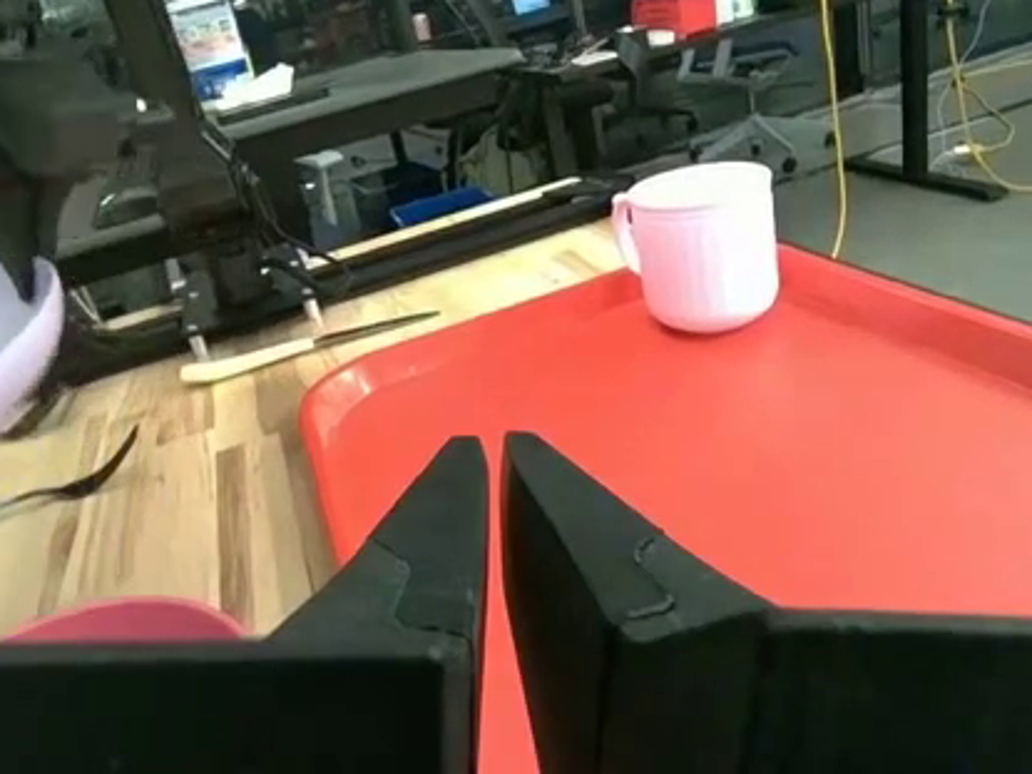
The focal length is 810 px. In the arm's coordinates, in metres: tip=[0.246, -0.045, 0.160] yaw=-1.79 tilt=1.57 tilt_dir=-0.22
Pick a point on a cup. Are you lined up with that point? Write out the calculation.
Cup: at (690, 217)
Where the gripper would land, going straight down: below the image
Gap right in the image ≈ 0.136 m
Gap up in the image ≈ 0.374 m
Image right, in the arm's axes = (cos(yaw), sin(yaw)) = (cos(-1.79), sin(-1.79)) = (-0.217, -0.976)
Image up, in the arm's axes = (-sin(yaw), cos(yaw)) = (0.976, -0.217)
Move = gap right × image right + gap up × image up = 0.136 × (-0.217, -0.976) + 0.374 × (0.976, -0.217) = (0.336, -0.214) m
Goal = tip + move = (0.246, -0.045) + (0.336, -0.214) = (0.582, -0.259) m
Distance to move = √(0.336² + (-0.214)²) = 0.398 m
Lined up (within 0.02 m)? 0.398 ≥ 0.02, so no
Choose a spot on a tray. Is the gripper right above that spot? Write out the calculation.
Tray: at (901, 454)
Where the gripper would land, going straight down: below the image
Gap right in the image ≈ 0.174 m
Gap up in the image ≈ 0.227 m
Image right, in the arm's axes = (cos(yaw), sin(yaw)) = (cos(-1.79), sin(-1.79)) = (-0.217, -0.976)
Image up, in the arm's axes = (-sin(yaw), cos(yaw)) = (0.976, -0.217)
Move = gap right × image right + gap up × image up = 0.174 × (-0.217, -0.976) + 0.227 × (0.976, -0.217) = (0.184, -0.219) m
Goal = tip + move = (0.246, -0.045) + (0.184, -0.219) = (0.430, -0.264) m
Distance to move = √(0.184² + (-0.219)²) = 0.286 m
Lined up (within 0.02 m)? 0.286 ≥ 0.02, so no
